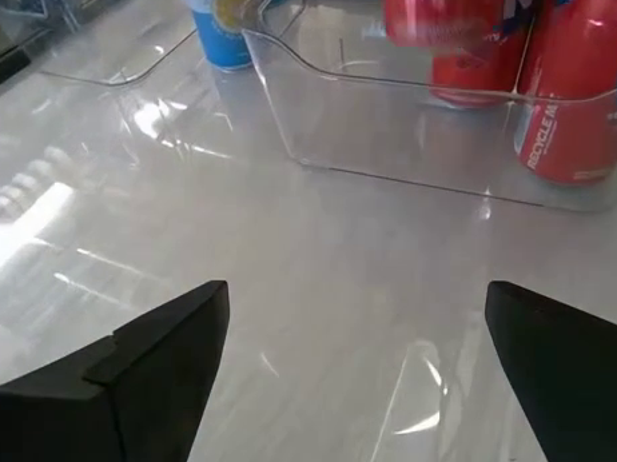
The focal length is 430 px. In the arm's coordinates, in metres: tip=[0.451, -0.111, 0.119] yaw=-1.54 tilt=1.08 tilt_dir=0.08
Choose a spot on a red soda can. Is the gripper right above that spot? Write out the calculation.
Red soda can: pixel (610, 42)
Spot straight below the gripper: (372, 443)
Gap right in the image ≈ 0.124 m
Gap up in the image ≈ 0.140 m
Image right, in the arm's axes = (cos(yaw), sin(yaw)) = (cos(-1.54), sin(-1.54)) = (0.031, -1.000)
Image up, in the arm's axes = (-sin(yaw), cos(yaw)) = (1.000, 0.031)
Move = gap right · image right + gap up · image up = 0.124 · (0.031, -1.000) + 0.140 · (1.000, 0.031) = (0.144, -0.120) m
Target = tip + move = (0.451, -0.111) + (0.144, -0.120) = (0.595, -0.231) m
Distance to move = √(0.144² + (-0.120)²) = 0.187 m
Lined up (within 0.02 m)? 0.187 ≥ 0.02, so no
